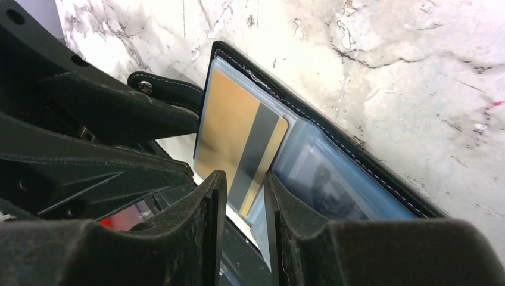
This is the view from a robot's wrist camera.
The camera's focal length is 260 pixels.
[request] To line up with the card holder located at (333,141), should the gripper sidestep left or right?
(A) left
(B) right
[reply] (B) right
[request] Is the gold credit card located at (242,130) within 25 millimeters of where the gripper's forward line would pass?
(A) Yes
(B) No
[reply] (A) Yes
